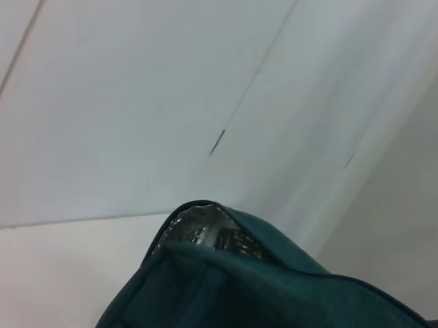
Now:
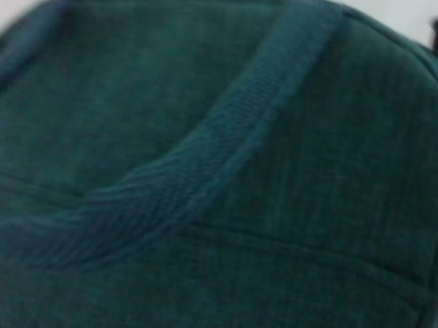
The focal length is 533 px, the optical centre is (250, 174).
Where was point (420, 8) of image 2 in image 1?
[427, 20]
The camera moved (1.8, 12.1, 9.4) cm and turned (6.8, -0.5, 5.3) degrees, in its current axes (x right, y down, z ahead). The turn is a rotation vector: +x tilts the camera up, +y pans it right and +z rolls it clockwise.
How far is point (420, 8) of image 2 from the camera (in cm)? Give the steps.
Same point in image 1: (427, 20)
Lens distortion: small
With the camera's turn undone = (427, 20) rotated by (-6.8, 0.5, -5.3) degrees = (415, 71)
Shift in y = 71 - 8 = 63 px
Pixels from centre = 71 - 174 = -103 px
Depth = (focal length * move down - pixels from centre * move ahead) / shift = (533 * 12.1 - (-103) * 9.4) / 63 = (6449.3 - (-968.2)) / 63 = 7417.5 / 63 = 117.7 cm
